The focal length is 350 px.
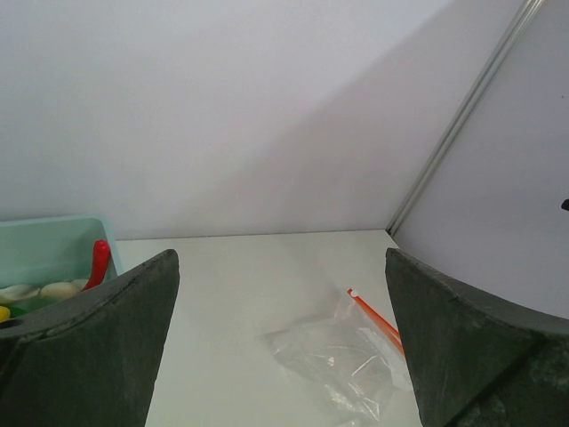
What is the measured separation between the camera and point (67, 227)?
610 millimetres

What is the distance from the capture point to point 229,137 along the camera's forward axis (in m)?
0.74

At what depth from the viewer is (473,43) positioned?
81.3cm

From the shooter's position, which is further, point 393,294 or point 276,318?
point 276,318

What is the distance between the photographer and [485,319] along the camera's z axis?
0.07 m

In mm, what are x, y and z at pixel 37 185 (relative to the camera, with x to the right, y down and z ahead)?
(-476, -55, 654)

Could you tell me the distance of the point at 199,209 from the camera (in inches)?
33.08

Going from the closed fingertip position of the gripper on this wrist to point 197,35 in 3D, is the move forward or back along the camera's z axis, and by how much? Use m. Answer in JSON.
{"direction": "forward", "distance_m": 0.434}

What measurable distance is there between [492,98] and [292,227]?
24.84 inches

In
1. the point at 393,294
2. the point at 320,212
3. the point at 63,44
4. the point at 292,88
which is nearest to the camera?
the point at 393,294

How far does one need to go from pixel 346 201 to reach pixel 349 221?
0.10 metres

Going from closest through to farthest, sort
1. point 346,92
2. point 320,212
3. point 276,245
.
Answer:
point 346,92 < point 276,245 < point 320,212

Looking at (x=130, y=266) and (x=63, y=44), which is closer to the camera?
(x=63, y=44)

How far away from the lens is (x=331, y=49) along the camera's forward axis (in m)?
0.69

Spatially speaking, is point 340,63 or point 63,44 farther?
point 340,63

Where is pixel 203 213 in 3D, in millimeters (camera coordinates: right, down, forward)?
(-207, -1, 854)

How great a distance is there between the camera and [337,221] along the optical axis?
1.07m

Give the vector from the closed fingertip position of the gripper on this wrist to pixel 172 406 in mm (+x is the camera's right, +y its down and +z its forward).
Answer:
(-183, 293, 407)

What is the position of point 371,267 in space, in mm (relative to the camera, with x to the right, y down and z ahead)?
(240, 151, 988)

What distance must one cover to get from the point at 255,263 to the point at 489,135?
2.277ft

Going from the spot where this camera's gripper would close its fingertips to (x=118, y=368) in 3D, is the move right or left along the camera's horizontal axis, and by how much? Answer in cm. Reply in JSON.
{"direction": "left", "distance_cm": 4.4}

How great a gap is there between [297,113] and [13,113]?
515 mm

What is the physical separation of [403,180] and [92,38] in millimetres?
863

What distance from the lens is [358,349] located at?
0.74 m

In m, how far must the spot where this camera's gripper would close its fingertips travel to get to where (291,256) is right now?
0.78

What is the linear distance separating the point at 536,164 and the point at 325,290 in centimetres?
58.2

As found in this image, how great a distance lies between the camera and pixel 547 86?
0.78 m
